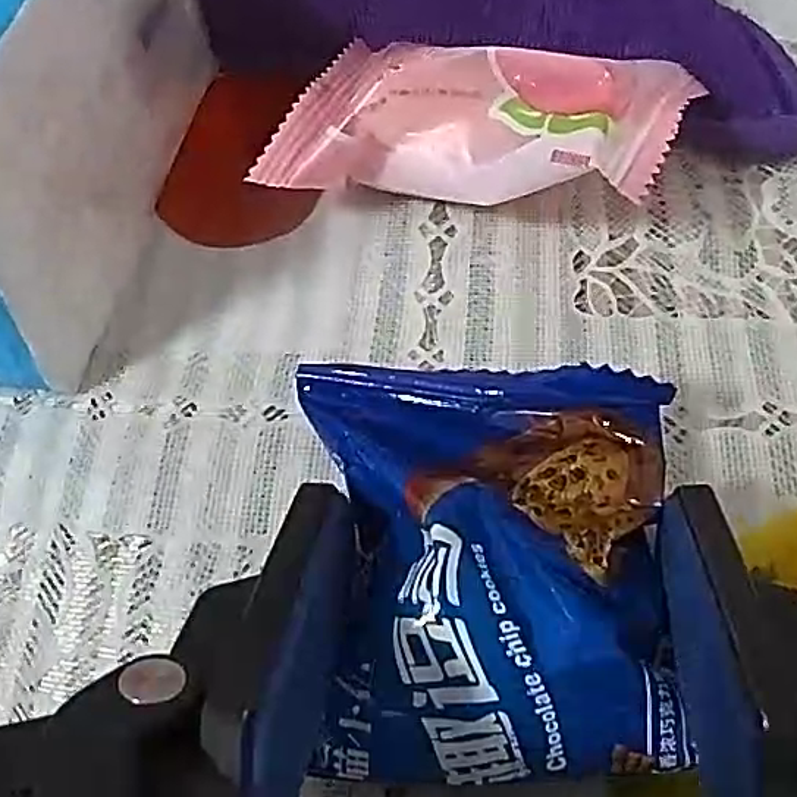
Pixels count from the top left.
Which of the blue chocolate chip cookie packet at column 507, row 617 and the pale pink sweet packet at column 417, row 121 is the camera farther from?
The pale pink sweet packet.

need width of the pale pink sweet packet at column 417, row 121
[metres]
0.025 metres.

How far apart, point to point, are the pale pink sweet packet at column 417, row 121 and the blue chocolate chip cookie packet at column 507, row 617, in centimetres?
8.2 centimetres.

